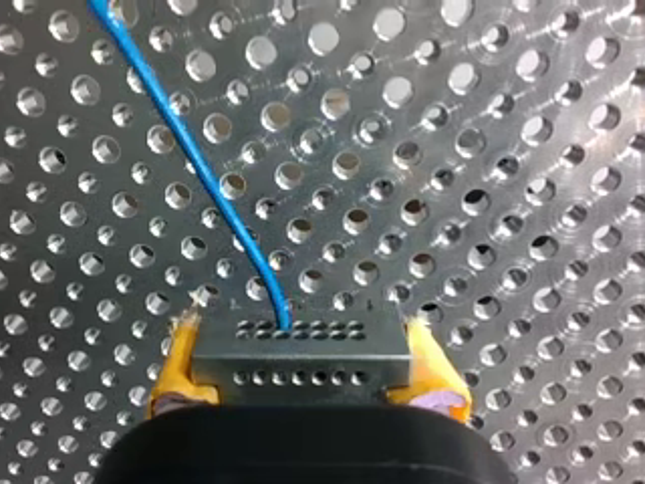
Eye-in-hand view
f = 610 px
The grey connector @ 305,368 has a depth from the camera of 11.4 cm.
The camera sees point 506,204 at a depth of 20.6 cm.
The vector from the grey connector @ 305,368 to point 573,428 has a length of 16.7 cm.
